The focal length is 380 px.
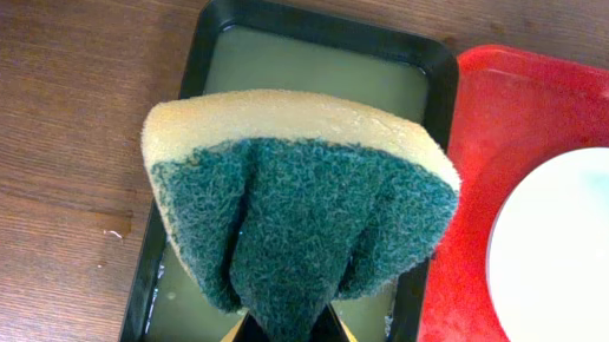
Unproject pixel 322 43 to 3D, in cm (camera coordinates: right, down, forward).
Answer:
(1.4, -10.1, 30.3)

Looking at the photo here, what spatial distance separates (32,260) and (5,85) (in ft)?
0.439

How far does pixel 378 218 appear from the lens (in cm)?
6.6

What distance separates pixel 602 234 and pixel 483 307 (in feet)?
0.380

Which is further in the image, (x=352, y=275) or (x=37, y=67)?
(x=37, y=67)

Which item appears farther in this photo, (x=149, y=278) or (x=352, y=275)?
(x=149, y=278)

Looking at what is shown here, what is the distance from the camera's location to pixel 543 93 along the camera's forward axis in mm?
323

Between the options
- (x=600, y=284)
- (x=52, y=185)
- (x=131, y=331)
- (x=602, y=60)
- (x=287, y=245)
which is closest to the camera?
(x=287, y=245)

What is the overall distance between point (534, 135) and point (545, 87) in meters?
0.042

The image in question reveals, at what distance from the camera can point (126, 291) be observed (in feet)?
0.905

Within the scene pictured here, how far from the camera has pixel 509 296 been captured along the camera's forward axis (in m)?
0.299

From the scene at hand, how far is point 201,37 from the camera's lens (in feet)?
0.886

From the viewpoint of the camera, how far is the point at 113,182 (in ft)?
0.930

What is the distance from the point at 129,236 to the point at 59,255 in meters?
0.051

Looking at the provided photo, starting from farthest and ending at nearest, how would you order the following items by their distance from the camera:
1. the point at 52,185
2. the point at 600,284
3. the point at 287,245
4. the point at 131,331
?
1. the point at 600,284
2. the point at 52,185
3. the point at 131,331
4. the point at 287,245

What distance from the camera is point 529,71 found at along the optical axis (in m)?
0.319

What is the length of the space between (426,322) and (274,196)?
27.6 cm

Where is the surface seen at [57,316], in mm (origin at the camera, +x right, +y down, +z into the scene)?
(-178, 105, 269)

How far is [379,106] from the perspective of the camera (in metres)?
0.306

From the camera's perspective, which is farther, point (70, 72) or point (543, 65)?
point (543, 65)

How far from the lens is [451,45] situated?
324mm

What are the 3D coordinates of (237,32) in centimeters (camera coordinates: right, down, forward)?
(-5.3, -10.9, 30.0)

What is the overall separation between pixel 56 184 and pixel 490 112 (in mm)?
345
